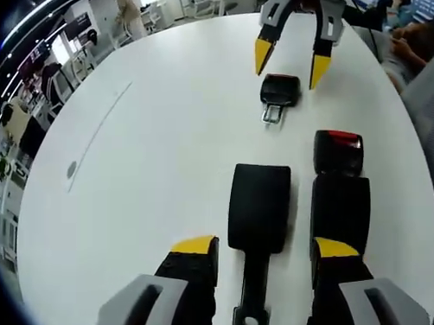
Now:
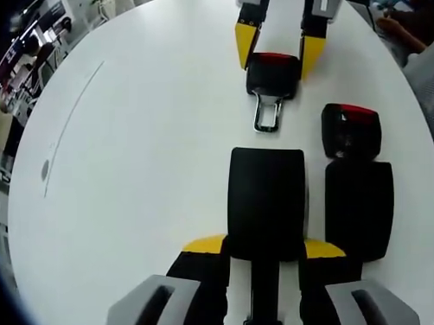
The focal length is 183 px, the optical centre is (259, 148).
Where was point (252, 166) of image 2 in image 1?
[251, 179]
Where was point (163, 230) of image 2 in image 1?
[178, 225]
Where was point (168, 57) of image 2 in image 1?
[191, 84]
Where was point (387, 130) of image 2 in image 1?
[378, 152]
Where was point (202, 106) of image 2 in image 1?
[218, 129]
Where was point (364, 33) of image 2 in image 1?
[368, 60]
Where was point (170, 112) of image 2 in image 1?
[192, 133]
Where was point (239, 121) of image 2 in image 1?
[247, 143]
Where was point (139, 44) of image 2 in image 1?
[166, 69]
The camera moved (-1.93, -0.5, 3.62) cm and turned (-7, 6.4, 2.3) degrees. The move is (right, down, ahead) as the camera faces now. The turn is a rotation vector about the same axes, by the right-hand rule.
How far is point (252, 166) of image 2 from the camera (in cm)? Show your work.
Same point in image 1: (251, 179)
Lens distortion: small
Corrected for the turn = (251, 179) rotated by (7, -6.4, -2.3) degrees = (231, 157)
Disparity in x = 231 − 252 = -21 px
Pixels from centre = 231 − 259 = -28 px
Depth = (focal length × move right − pixels from centre × move ahead) ÷ disparity = (183 × (-1.93) − (-28) × 3.62) ÷ (-21) = (-353.19 − (-101.36)) ÷ (-21) = -251.83 ÷ (-21) = 12.0 cm
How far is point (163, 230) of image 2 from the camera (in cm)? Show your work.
Same point in image 1: (178, 225)
Lens distortion: too large to triangulate
Estimated depth ≈ 12.6 cm
